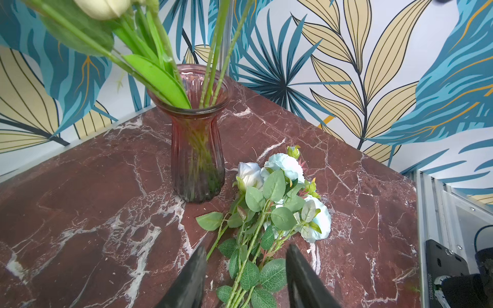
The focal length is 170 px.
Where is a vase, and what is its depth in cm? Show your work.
Position in the image: (197, 159)
Opposite edges: (181, 197), (191, 64)
Span in the image = √((191 − 181)² + (197 − 64)²) = 133 px
Physical span ≈ 21.3 cm
Depth = focal length × physical span / span in the image = 170 × 21.3 / 133 = 27.2 cm
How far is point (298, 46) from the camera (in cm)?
51.5
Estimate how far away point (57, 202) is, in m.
0.304
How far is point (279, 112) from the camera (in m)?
0.582
